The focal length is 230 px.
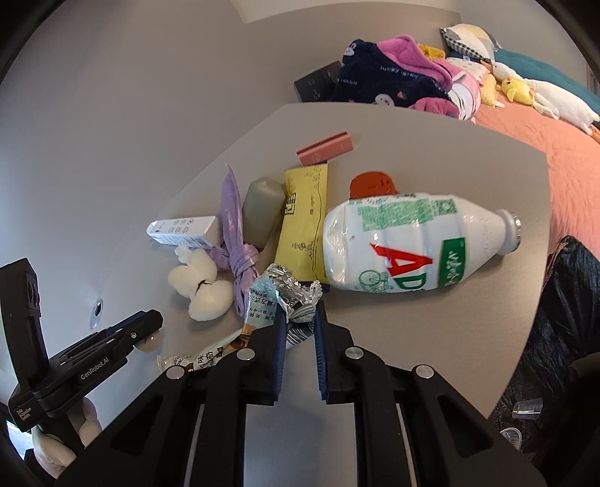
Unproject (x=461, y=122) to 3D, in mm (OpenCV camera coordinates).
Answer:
(210, -170, 210)

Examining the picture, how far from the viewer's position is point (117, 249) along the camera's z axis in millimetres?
325

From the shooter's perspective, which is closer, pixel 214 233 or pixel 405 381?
pixel 405 381

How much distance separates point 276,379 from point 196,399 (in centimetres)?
3.0

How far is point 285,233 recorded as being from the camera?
175 millimetres

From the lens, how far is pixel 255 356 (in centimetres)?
7.6

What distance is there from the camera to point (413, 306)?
0.444 feet

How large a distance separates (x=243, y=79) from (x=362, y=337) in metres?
0.47

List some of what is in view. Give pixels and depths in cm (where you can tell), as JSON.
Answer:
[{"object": "knotted purple bag", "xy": [236, 232], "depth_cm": 18.7}, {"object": "white drink bottle", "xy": [413, 247], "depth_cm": 12.1}, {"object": "pink block", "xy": [326, 148], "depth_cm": 23.9}, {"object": "yellow packet", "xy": [304, 225], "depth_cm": 17.7}, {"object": "black-lined bin", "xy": [563, 318]}, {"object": "silver foil wrapper", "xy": [287, 290], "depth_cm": 11.5}]

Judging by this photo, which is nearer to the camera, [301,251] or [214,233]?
[301,251]

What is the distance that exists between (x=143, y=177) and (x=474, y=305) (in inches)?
18.25

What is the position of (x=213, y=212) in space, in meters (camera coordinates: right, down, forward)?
(-0.115, -0.053, 0.283)

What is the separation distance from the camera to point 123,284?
0.960 ft

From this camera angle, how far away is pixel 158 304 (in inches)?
9.05

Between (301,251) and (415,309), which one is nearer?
(415,309)

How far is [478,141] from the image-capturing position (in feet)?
0.60

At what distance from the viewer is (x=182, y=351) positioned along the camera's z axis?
18.2 cm

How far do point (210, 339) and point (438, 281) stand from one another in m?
0.18
